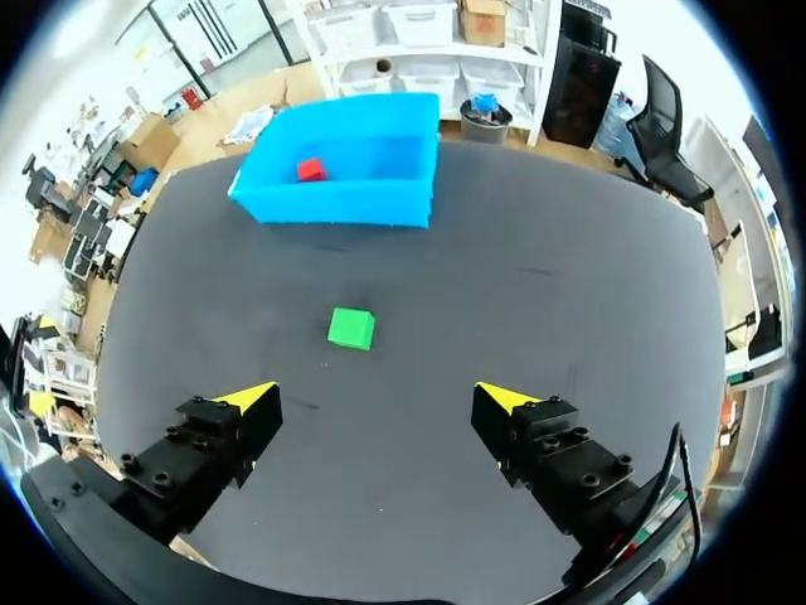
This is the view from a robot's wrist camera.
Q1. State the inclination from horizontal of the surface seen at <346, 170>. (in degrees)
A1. 2 deg

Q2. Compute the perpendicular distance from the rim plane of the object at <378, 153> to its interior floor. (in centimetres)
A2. 6.8 cm

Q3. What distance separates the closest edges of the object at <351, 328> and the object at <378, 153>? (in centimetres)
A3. 9.5 cm

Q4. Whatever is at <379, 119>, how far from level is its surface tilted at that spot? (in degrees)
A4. 86 deg

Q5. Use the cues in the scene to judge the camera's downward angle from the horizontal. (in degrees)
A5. 72 deg

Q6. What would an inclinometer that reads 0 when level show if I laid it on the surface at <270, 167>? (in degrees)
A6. 85 deg

